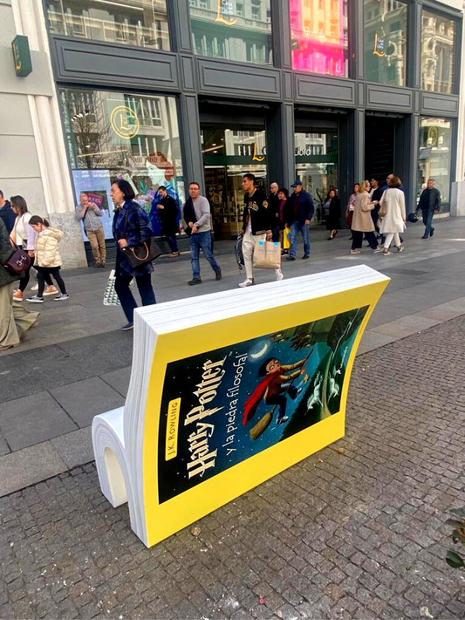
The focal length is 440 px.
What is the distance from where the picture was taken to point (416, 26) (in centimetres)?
1795

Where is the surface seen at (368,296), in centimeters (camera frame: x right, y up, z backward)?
(81, 8, -266)

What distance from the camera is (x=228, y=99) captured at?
13539 mm

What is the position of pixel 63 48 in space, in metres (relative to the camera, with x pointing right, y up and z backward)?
(-3.97, 6.15, -10.46)

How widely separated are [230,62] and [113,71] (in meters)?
3.72

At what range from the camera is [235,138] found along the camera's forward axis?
15.7 meters

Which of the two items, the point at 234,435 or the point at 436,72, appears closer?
the point at 234,435

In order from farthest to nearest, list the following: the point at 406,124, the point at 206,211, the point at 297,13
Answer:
the point at 406,124
the point at 297,13
the point at 206,211

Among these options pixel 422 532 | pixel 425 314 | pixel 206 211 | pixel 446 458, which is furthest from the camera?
pixel 206 211

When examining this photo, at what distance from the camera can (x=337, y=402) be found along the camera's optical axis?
9.90 ft

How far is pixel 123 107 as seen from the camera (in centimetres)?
1183

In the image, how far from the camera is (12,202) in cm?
796

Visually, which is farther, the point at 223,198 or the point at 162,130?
the point at 223,198

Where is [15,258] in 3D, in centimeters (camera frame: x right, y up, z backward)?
(-254, 61, -522)

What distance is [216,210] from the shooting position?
16.9 m

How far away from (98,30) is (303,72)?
6873 millimetres

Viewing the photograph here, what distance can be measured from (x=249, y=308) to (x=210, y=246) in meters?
6.94

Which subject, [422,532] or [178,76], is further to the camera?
[178,76]

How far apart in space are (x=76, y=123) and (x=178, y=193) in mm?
3265

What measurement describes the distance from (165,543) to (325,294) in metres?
1.50

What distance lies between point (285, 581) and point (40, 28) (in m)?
12.1

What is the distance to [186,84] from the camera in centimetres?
1234

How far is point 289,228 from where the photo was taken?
445 inches
